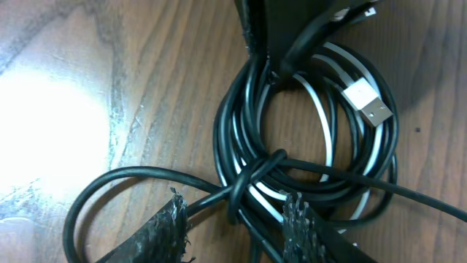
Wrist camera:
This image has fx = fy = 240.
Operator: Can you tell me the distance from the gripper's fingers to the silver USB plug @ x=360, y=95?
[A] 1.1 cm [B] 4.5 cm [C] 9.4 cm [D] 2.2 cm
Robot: C
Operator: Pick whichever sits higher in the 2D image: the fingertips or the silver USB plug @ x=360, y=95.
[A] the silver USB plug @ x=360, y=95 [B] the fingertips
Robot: A
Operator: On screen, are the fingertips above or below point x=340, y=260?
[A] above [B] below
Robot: A
